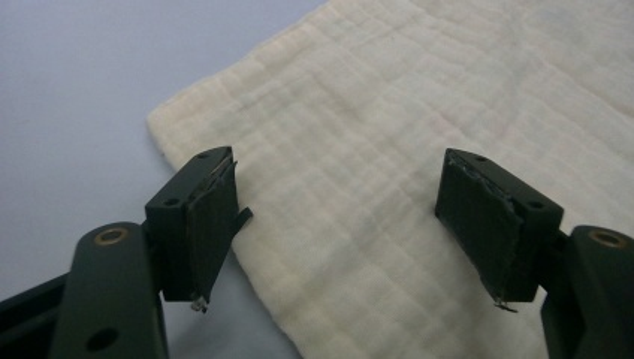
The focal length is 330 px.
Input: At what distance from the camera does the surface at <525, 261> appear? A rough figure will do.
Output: It's roughly 0.07 m from the lens.
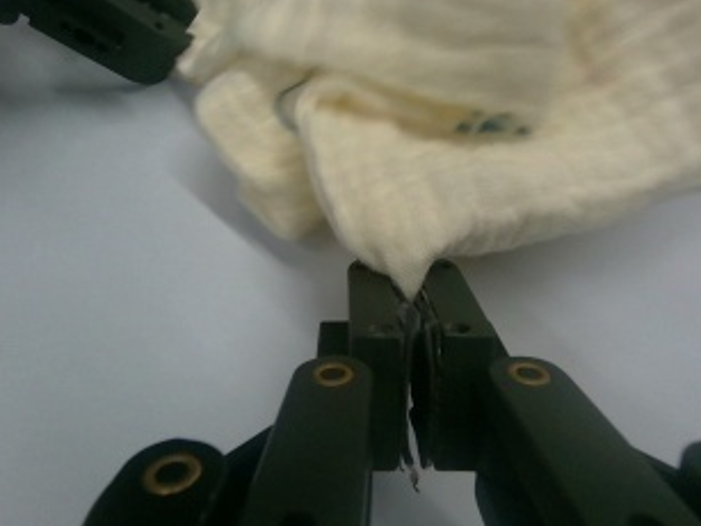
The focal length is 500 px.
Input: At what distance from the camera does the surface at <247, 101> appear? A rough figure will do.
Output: It's roughly 0.13 m from the lens.
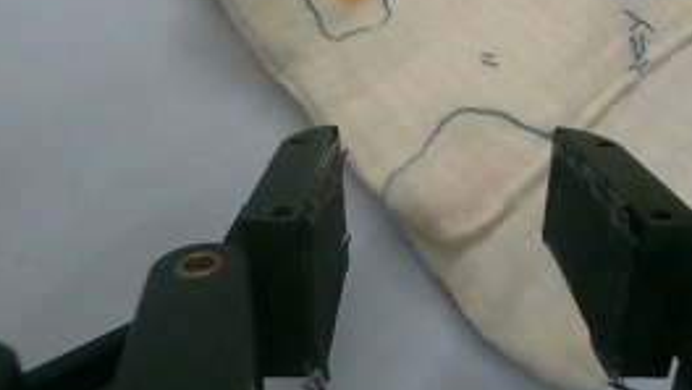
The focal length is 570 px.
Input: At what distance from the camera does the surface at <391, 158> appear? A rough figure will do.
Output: It's roughly 0.14 m from the lens.
